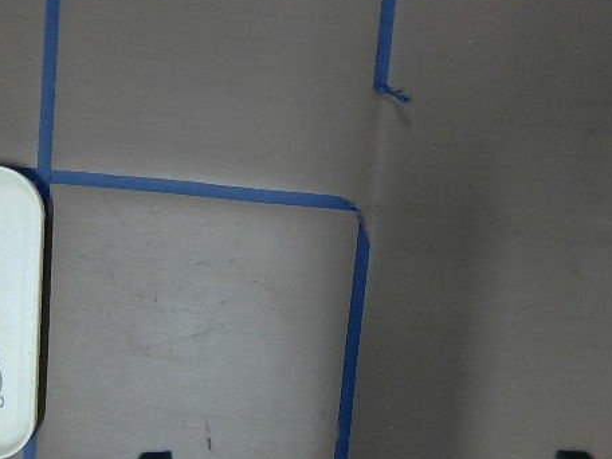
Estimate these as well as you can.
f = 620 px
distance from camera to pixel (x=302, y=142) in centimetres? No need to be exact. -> approx. 46 cm
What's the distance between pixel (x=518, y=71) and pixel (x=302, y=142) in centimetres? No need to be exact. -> approx. 16 cm
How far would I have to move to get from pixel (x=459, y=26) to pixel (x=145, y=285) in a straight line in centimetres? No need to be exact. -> approx. 30 cm
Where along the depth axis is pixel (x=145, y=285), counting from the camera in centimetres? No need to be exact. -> approx. 47 cm
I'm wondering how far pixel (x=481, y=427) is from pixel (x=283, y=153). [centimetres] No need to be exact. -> approx. 26 cm
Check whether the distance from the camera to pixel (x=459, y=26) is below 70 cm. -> yes
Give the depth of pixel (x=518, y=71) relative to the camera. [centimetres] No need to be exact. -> approx. 45 cm
